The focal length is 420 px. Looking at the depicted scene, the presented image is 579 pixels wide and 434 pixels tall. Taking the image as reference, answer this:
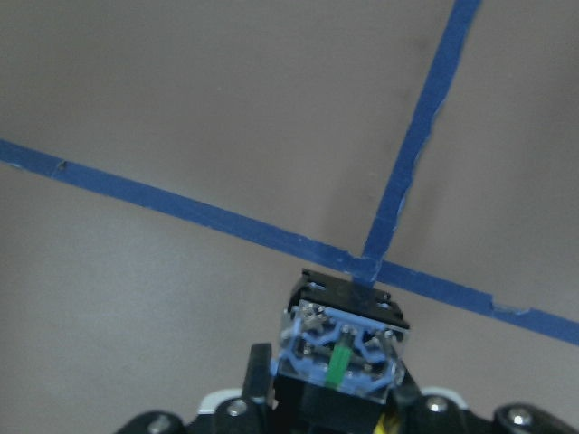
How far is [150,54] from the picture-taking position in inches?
6.68

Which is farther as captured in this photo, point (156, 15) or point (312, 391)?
point (156, 15)

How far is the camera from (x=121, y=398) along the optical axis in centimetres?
20.2

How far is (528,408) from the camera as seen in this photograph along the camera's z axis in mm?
105

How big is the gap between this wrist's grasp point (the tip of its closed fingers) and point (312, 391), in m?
0.036

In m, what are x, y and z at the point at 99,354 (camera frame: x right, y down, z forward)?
(-0.090, 0.064, 0.198)

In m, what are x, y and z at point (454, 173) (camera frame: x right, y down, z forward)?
(0.066, -0.018, 0.170)

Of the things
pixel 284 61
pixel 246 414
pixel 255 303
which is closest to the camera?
pixel 246 414

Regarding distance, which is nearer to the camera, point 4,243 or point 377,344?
point 377,344

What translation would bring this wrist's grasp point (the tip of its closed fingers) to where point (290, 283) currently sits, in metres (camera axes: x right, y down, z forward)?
(-0.012, -0.029, 0.023)

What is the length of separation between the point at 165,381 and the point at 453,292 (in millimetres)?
138

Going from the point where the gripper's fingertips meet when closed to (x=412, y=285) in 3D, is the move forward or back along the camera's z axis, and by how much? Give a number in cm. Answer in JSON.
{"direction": "forward", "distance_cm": 2.0}

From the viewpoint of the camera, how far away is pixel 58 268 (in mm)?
191

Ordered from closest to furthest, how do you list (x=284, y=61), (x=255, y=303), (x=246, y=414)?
(x=246, y=414), (x=284, y=61), (x=255, y=303)

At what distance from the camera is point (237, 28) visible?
16.5 centimetres

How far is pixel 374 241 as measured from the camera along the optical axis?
0.583 feet

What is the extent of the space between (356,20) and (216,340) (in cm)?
14.8

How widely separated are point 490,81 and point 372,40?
4.9 centimetres

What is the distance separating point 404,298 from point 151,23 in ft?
0.507

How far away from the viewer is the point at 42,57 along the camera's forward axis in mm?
173

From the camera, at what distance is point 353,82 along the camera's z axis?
166 millimetres

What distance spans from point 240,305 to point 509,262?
11.7 centimetres

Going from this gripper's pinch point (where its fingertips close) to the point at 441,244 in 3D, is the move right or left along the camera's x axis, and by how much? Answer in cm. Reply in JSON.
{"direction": "right", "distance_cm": 5.1}

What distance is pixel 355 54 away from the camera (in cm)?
16.4

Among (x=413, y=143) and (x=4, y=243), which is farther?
(x=4, y=243)

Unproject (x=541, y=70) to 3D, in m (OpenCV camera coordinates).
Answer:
(0.096, -0.057, 0.160)

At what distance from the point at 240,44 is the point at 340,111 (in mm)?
48
